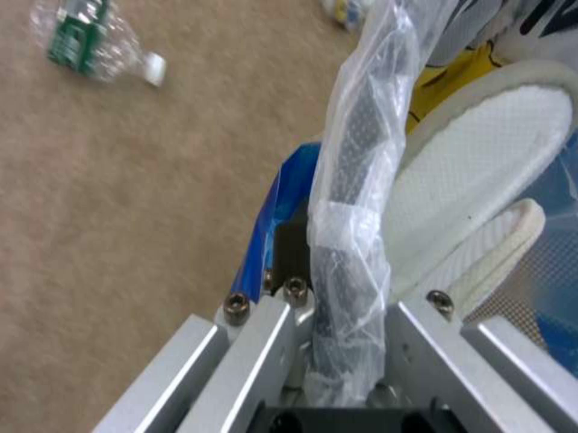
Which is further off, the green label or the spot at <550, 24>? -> That would be the green label.
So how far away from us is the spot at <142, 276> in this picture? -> It's about 14.1 inches away.
